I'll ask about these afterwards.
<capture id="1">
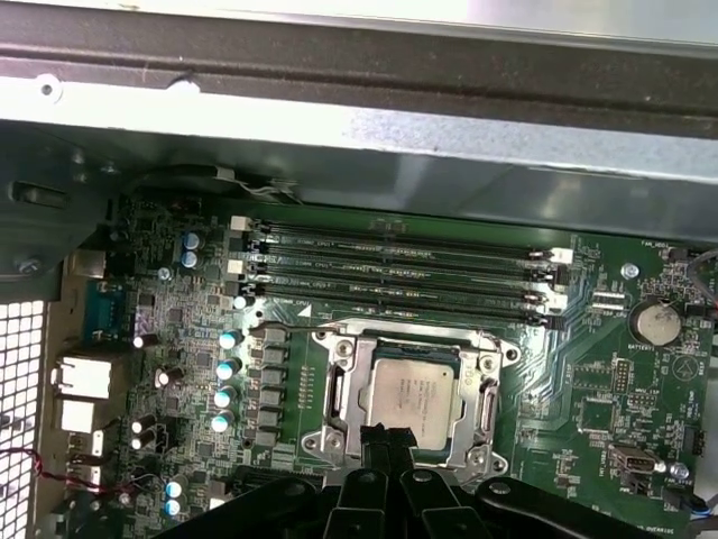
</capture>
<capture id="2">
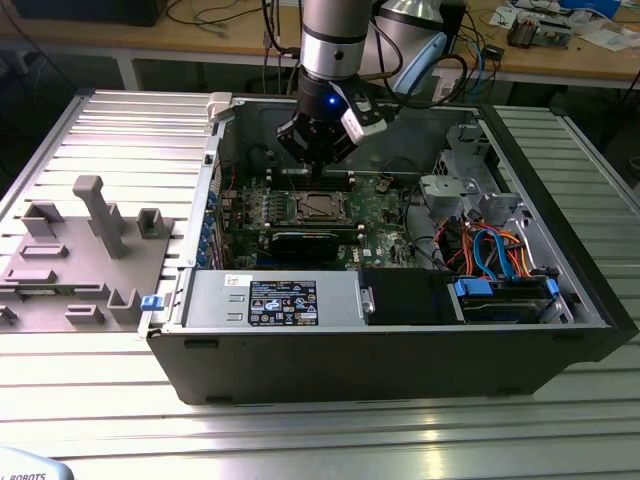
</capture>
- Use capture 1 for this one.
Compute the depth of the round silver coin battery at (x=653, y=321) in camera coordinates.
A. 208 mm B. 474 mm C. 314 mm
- A. 208 mm
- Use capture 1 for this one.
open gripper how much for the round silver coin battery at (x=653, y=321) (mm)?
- 21 mm.
